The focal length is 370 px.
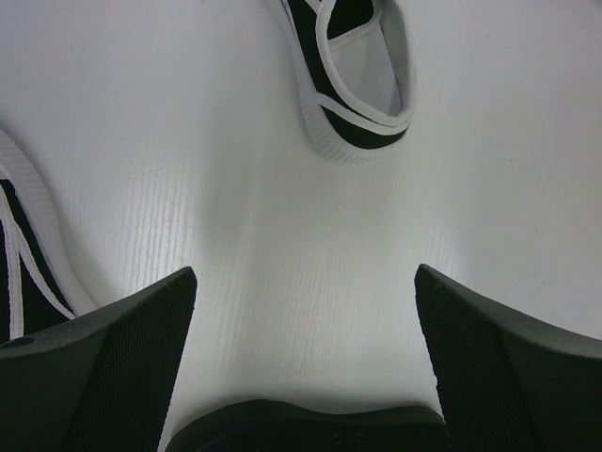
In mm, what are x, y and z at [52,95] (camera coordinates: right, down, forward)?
(-178, -92, 255)

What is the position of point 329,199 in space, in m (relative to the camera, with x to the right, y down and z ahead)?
(0.019, -0.024, 0.308)

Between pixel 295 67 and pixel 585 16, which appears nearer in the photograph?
pixel 295 67

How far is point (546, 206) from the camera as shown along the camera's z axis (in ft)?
1.177

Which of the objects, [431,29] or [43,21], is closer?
[43,21]

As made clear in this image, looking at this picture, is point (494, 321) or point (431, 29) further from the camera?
point (431, 29)

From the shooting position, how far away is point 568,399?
6.1 cm

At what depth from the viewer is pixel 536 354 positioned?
6.9 cm

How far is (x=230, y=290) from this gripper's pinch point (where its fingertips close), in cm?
16.1

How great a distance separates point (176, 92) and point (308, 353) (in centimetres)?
23.5

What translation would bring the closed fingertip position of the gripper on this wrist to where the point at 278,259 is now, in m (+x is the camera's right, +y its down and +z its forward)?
(-0.021, 0.008, 0.153)

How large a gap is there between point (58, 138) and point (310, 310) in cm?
23.0

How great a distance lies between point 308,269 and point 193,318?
0.101 metres

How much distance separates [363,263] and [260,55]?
0.189m

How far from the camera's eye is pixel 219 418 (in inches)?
11.27

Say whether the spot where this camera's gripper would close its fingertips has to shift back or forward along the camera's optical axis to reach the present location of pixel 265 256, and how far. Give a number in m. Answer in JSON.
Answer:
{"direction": "forward", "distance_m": 0.151}

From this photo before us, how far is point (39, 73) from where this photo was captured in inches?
9.92

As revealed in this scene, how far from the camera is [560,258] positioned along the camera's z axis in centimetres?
36.9

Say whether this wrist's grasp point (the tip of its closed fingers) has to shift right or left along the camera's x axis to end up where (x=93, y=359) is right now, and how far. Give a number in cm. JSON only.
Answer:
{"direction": "left", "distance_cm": 4.4}

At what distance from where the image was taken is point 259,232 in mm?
297

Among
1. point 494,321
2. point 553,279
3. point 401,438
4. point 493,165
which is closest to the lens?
point 494,321

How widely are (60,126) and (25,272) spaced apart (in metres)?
0.107

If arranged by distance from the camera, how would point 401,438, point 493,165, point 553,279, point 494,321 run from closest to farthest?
point 494,321 < point 401,438 < point 493,165 < point 553,279

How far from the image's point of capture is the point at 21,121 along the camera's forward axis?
0.827ft

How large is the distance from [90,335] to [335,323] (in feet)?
0.843

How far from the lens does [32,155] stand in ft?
0.839

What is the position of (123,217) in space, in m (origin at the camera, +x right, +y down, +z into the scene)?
(-0.136, -0.007, 0.273)
